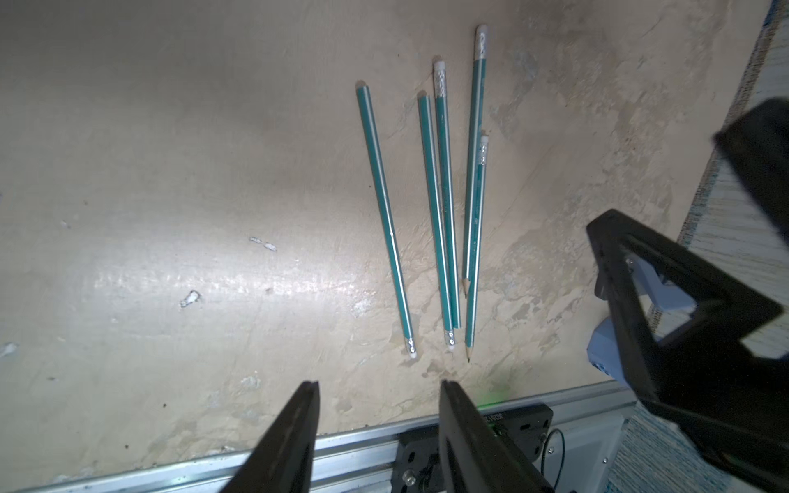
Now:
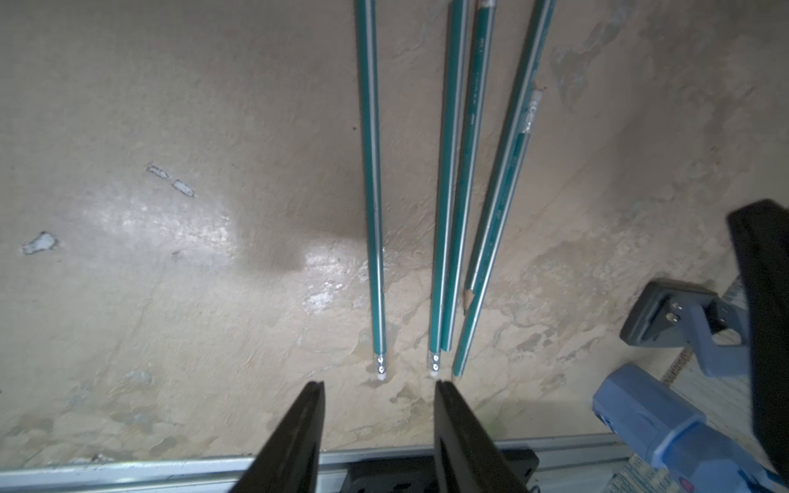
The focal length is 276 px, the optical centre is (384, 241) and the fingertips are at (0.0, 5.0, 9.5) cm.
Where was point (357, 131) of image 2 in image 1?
[372, 187]
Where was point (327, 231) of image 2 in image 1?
[361, 256]
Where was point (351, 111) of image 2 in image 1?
[367, 176]
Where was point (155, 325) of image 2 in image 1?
[258, 342]
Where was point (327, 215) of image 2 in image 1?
[360, 245]
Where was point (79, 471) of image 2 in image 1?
[211, 461]
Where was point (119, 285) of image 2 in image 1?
[235, 317]
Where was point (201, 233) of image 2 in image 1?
[282, 273]
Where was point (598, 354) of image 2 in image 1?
[581, 312]
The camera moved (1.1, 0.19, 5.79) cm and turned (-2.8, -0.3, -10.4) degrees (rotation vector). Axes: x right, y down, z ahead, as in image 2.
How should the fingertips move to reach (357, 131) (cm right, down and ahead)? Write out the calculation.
Match in image 1: (372, 187)
Lens distortion: small
With the camera's turn undone = (372, 187) rotated by (2.8, 0.3, 10.4) degrees = (385, 172)
Disparity in y = 172 - 131 = 41 px
Pixels from centre = 172 - 241 = -69 px
Depth = (focal length * move down - pixels from centre * move ahead) / disparity = (276 * 0.19 - (-69) * 5.79) / 41 = (52.44 - (-399.51)) / 41 = 451.95 / 41 = 11.0 cm
Right of the camera ≈ -1.1 cm
Down from the camera ≈ -4.1 cm
Offset = (right, down, depth) - fingertips = (-1.1, -4.1, 11.0) - (0.0, 5.0, 9.5) = (-1.1, -9.1, 1.5) cm
Between the fingers? no
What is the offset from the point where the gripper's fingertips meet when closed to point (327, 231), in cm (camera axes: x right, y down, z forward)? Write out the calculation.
Match in image 1: (361, 256)
Lens distortion: small
With the camera's turn undone = (361, 256) rotated by (2.8, 0.3, 10.4) degrees = (361, 238)
Disparity in x = 361 - 327 = 34 px
Pixels from centre = 361 - 384 = -23 px
Depth = (focal length * move right - pixels from centre * move ahead) / disparity = (276 * 1.1 - (-23) * 5.79) / 34 = (303.6 - (-133.17)) / 34 = 436.77 / 34 = 12.8 cm
Right of the camera = (x - centre x) * depth / focal length = (327 - 384) * 12.8 / 276 = -2.6 cm
Down from the camera = (y - centre y) * depth / focal length = (231 - 241) * 12.8 / 276 = -0.5 cm
Offset = (right, down, depth) - fingertips = (-2.6, -0.5, 12.8) - (0.0, 5.0, 9.5) = (-2.6, -5.5, 3.3) cm
Between the fingers? no
